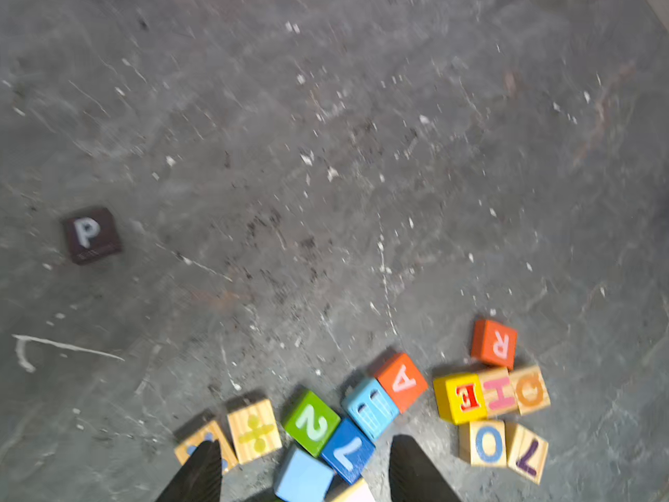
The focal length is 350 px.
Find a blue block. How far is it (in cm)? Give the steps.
Location: (305, 476)
Opposite edges: (280, 467), (325, 494)
Apparent size = √((325 - 280)² + (494 - 467)²) = 52 px
Actual size ≈ 3.4 cm
Depth = focal length × actual size / apparent size = 350 × 3.4 / 52 = 22.9 cm
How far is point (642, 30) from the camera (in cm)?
42.8
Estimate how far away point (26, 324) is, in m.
0.23
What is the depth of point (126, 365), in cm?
24.0
